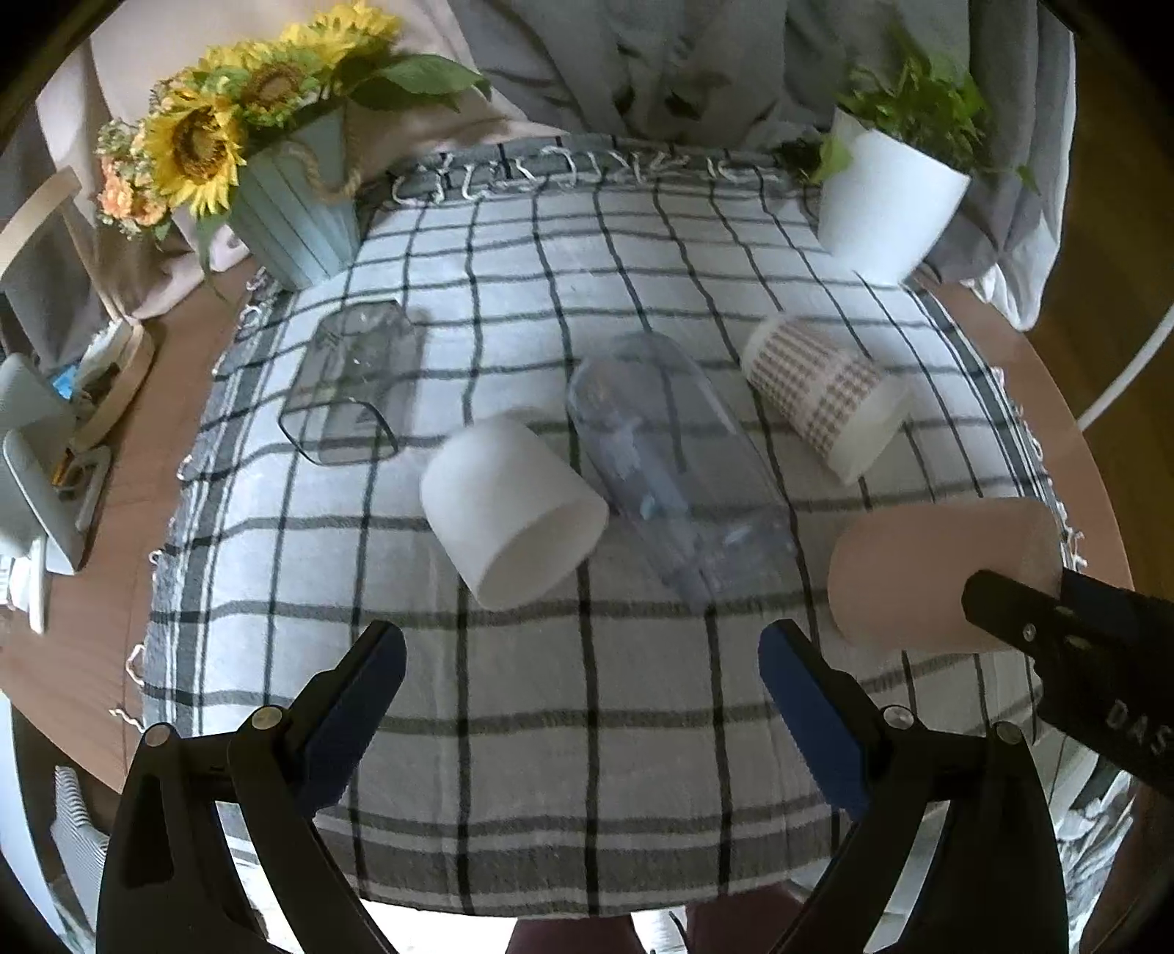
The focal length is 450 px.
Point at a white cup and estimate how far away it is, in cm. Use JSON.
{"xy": [514, 514], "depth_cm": 16.2}
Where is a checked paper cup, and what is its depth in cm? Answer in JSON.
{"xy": [822, 404], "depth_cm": 20.8}
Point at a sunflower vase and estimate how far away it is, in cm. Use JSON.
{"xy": [294, 213], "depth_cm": 26.6}
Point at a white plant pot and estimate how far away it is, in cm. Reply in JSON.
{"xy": [888, 206], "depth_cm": 26.1}
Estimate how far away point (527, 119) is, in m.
0.387
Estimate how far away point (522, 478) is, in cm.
17.1
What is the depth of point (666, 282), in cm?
32.0
